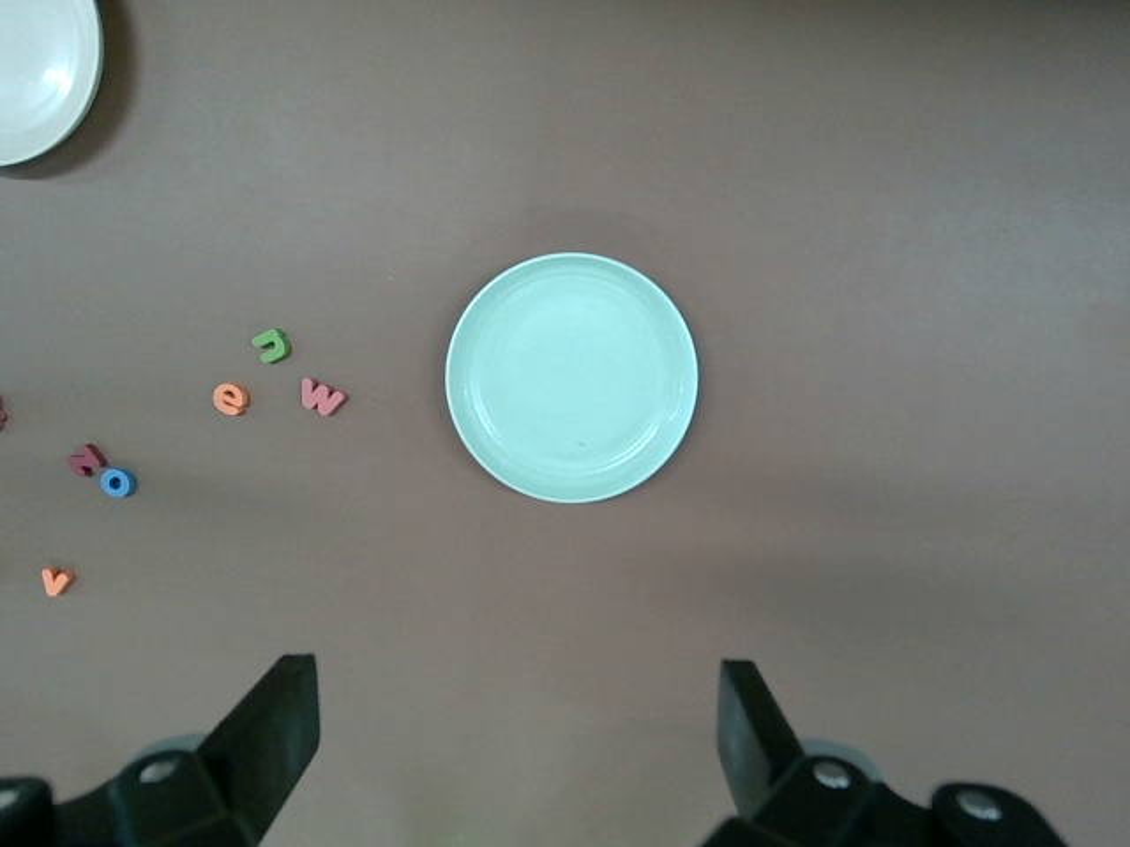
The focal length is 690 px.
- If the robot picked up the cream plate near (36, 73), would it need to carry it left or right to reach the green plate near (569, 374)? Answer in JSON.
- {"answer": "right"}
- The green plate near (569, 374) narrower than 0.4 meters? Answer in JSON.
- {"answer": true}
- Is the green plate near (569, 374) down or up from the cream plate near (36, 73) as it appears in the image? Answer in JSON.
- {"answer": "down"}
